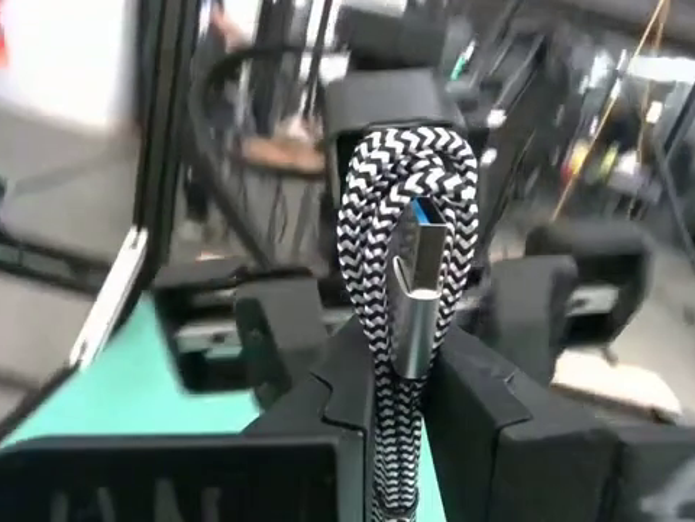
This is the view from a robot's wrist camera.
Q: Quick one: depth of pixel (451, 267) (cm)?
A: 8.1
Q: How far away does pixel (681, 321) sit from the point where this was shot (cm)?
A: 313.4
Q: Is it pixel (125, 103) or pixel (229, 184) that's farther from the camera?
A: pixel (125, 103)
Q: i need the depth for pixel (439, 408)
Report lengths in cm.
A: 8.6
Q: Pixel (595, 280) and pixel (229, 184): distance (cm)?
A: 47.4
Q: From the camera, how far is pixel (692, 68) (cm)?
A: 364.8
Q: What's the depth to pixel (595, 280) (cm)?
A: 16.9
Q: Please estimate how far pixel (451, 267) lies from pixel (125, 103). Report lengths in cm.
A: 437.7
